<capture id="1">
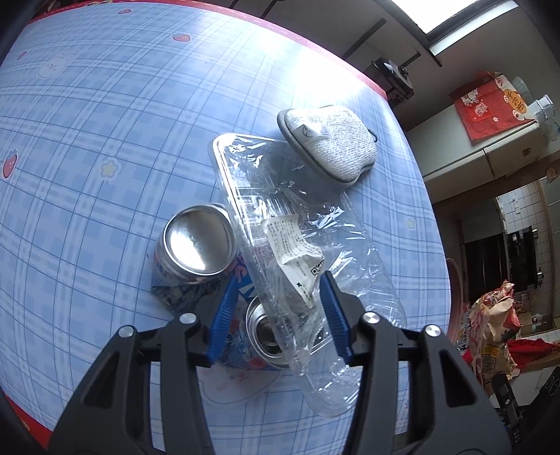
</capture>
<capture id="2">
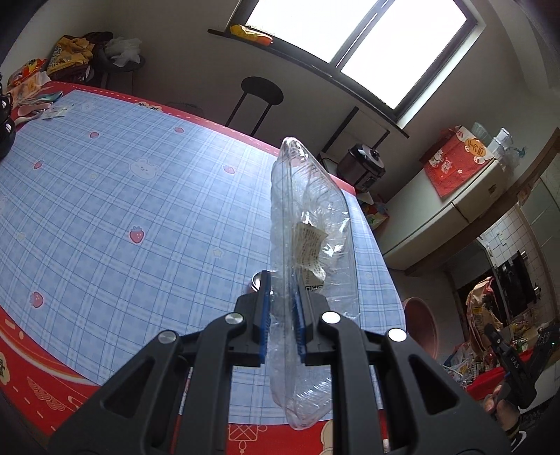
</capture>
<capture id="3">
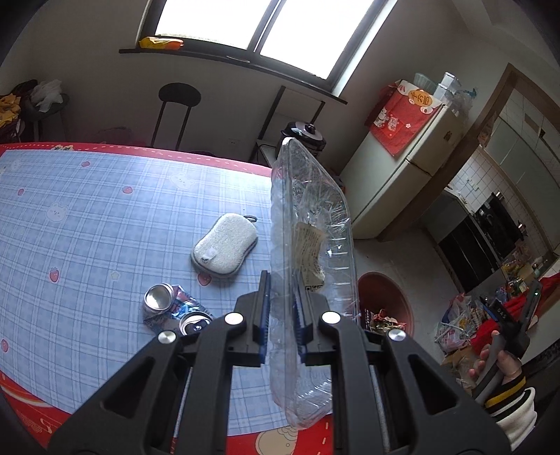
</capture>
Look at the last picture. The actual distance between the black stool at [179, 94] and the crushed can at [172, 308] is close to 105.5 cm.
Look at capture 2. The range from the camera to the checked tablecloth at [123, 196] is 30.1 cm.
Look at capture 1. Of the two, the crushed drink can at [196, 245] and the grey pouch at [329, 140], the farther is the grey pouch.
